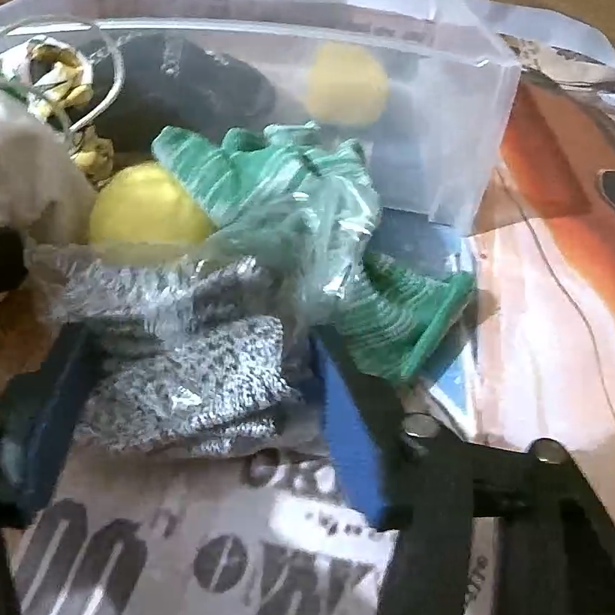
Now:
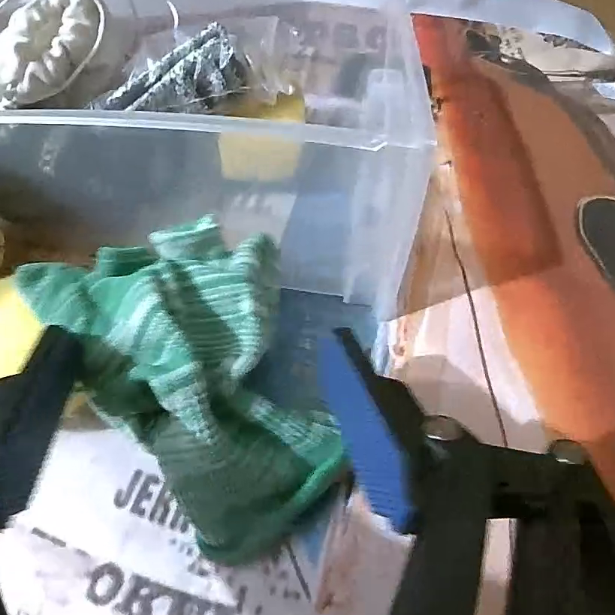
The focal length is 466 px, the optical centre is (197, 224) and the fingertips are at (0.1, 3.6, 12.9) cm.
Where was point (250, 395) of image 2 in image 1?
[376, 252]
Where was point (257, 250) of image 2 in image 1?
[357, 150]
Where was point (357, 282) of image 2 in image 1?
[443, 196]
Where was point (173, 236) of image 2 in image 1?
[287, 128]
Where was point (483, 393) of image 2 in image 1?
[557, 288]
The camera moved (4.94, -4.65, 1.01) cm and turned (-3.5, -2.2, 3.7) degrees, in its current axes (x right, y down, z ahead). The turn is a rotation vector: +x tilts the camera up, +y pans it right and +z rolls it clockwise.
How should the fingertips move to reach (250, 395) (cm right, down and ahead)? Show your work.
In image 1: (376, 252)
Lens distortion: small
With the camera's turn undone = (376, 252) rotated by (3.5, 2.2, -3.7) degrees = (397, 211)
Shift in y = 211 - 395 = -184 px
Pixels from centre = 211 - 224 = -13 px
Depth = (focal length · move down - pixels from centre · move ahead) / shift = (466 · (-4.65) - (-13) · 1.01) / (-184) = (-2166.9 - (-13.13)) / (-184) = -2153.77 / (-184) = 11.7 cm
Right of the camera ≈ 1.4 cm
Down from the camera ≈ 4.5 cm
Offset = (right, down, depth) - fingertips = (1.4, 4.5, 11.7) - (0.1, 3.6, 12.9) = (1.3, 0.9, -1.2) cm
If I closed now, would that point be between the fingertips? yes
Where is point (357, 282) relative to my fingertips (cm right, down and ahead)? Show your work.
In image 1: (443, 196)
Lens distortion: significant, but it mostly cancels in the depth
With the camera's turn undone = (443, 196) rotated by (3.5, 2.2, -3.7) degrees = (465, 149)
Shift in y = 149 - 282 = -133 px
Pixels from centre = 149 - 224 = -75 px
Depth = (focal length · move down - pixels from centre · move ahead) / shift = (466 · (-4.65) - (-75) · 1.01) / (-133) = (-2166.9 - (-75.75)) / (-133) = -2091.15 / (-133) = 15.7 cm
Right of the camera ≈ 5.7 cm
Down from the camera ≈ 2.1 cm
Offset = (right, down, depth) - fingertips = (5.7, 2.1, 15.7) - (0.1, 3.6, 12.9) = (5.6, -1.5, 2.8) cm
If I closed now, would that point be between the fingertips? no
